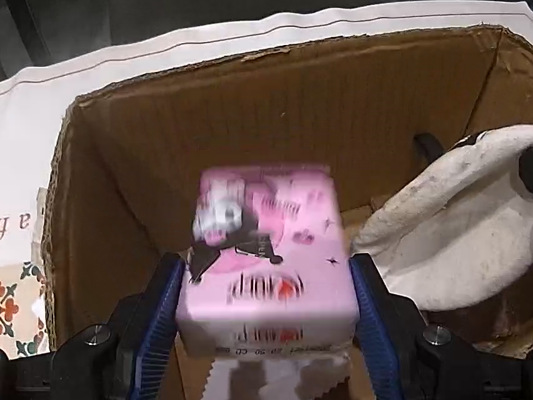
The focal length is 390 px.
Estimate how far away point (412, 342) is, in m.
0.074
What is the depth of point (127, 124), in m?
0.166
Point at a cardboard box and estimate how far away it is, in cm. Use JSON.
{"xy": [344, 104], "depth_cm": 19.2}
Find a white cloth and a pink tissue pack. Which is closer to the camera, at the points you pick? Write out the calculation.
White cloth: pixel (462, 231), depth ≈ 13.9 cm
Pink tissue pack: pixel (268, 285), depth ≈ 10.4 cm
Depths: 10.4 < 13.9
Closer to the camera: pink tissue pack
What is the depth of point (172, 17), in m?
0.477
